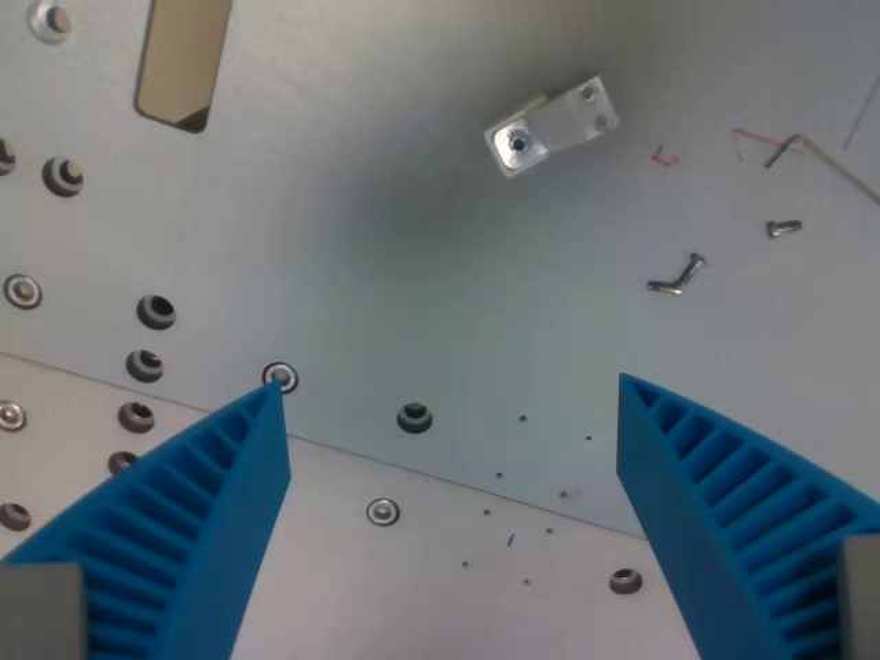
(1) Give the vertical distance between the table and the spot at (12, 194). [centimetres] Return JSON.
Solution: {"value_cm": 0.0}
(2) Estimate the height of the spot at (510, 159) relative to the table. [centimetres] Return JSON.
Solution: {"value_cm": 2.0}
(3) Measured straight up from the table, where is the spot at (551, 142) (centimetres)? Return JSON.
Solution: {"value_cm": 2.5}
